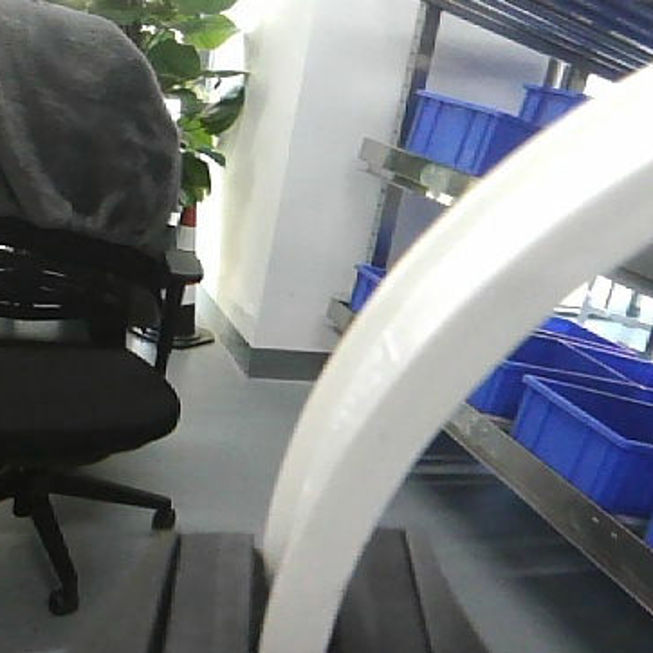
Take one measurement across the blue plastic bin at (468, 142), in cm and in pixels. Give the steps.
Real size ≈ 15.9 cm
Edge pixels: (461, 169), (478, 105)
Size in the image = √((478 − 461)² + (169 − 105)²) = 66 px
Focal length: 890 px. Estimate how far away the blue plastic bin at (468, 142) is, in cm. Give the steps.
Distance from the camera = focal length × real size / size in the image = 890 × 15.9 / 66 = 214.4 cm
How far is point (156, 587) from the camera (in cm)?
9.1
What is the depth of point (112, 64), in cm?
192.2
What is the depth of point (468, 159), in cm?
221.0
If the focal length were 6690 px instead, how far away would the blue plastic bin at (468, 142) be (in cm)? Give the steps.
Distance from the camera = focal length × real size / size in the image = 6690 × 15.9 / 66 = 1611.7 cm
